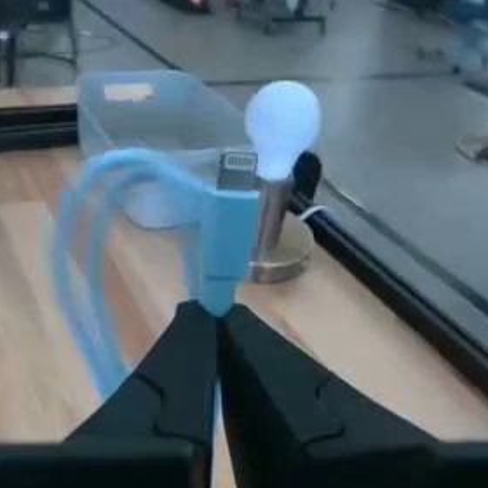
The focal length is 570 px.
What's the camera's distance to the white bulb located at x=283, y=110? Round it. 43 centimeters.
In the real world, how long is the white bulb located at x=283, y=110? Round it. 8 centimeters.
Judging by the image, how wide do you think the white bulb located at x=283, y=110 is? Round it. 5 centimeters.
